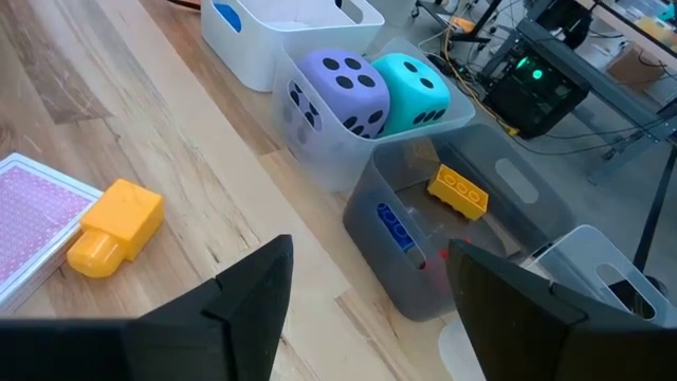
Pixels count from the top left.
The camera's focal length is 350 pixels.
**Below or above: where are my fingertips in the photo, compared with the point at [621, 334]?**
Above

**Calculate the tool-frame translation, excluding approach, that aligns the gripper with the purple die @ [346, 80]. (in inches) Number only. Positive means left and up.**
(0.2, 1.6)

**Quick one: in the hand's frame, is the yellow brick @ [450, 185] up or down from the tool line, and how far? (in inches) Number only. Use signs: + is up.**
-2.7

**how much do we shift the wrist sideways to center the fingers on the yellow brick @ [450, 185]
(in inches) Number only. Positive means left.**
-4.2

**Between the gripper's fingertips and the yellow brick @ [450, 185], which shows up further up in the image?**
The yellow brick @ [450, 185]

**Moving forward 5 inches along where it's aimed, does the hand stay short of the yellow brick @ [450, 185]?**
Yes

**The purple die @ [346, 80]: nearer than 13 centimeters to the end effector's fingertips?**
No

